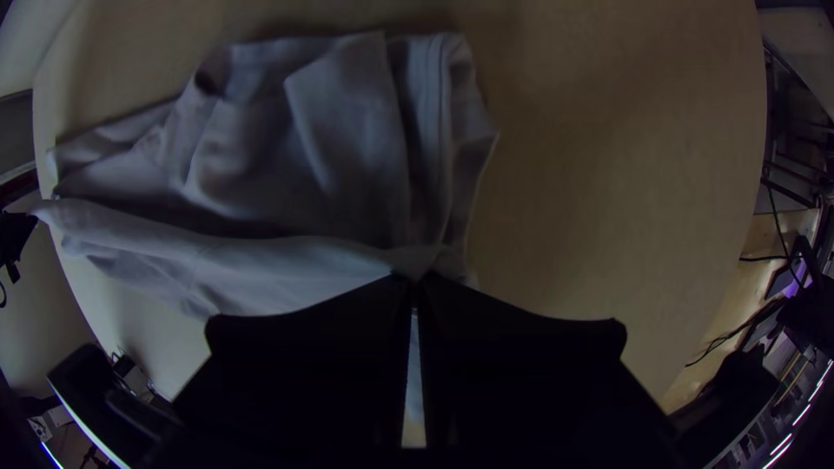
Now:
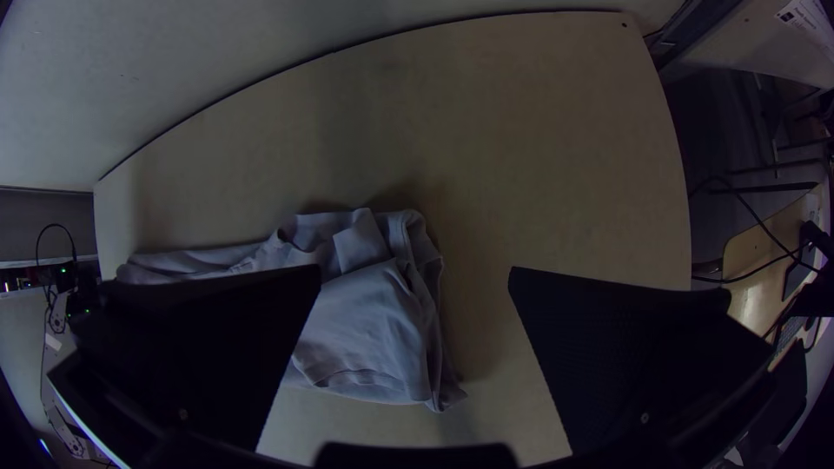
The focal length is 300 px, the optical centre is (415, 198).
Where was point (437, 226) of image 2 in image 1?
[492, 81]
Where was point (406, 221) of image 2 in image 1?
[448, 51]
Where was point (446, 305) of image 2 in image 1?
[482, 225]
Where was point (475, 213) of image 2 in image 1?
[559, 75]
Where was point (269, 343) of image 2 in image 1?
on the gripper
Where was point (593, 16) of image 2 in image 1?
out of view
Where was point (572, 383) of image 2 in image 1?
on the gripper
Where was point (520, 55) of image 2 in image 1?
out of view
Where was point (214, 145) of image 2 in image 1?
out of view
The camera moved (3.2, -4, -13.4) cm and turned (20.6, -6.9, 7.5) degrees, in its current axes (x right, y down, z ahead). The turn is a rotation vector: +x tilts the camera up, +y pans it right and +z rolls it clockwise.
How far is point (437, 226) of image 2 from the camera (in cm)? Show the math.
In image 1: (492, 81)
Lens distortion: too large to triangulate
Depth by eye ≈ 28.3 cm
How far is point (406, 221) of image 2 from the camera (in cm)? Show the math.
In image 1: (448, 51)
Lens distortion: too large to triangulate
Depth by eye ≈ 26.7 cm
